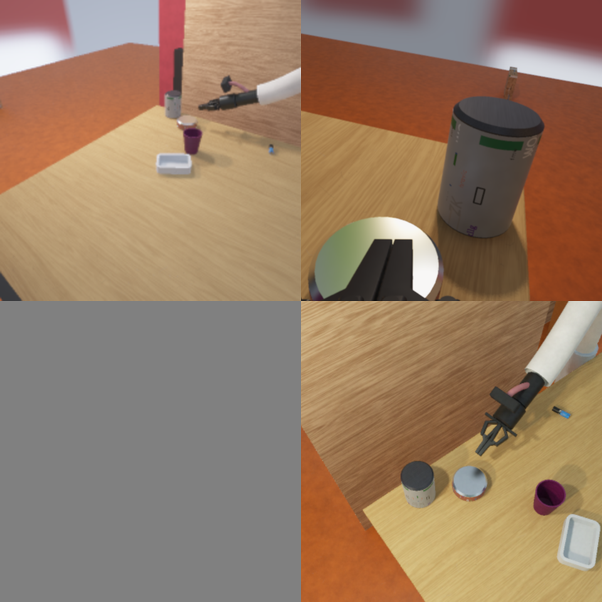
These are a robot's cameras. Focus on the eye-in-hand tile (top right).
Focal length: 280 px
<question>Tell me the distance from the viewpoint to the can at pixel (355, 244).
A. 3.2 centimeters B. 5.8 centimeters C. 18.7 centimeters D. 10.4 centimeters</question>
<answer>C.</answer>
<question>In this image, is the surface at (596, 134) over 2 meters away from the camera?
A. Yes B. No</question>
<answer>A.</answer>
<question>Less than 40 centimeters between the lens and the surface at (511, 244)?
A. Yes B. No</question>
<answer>A.</answer>
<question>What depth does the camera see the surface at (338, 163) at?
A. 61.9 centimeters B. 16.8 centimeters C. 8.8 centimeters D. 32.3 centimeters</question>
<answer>D.</answer>
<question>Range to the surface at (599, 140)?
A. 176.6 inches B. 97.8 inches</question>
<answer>B.</answer>
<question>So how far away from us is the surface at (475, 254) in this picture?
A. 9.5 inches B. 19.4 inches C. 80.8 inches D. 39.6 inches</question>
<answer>A.</answer>
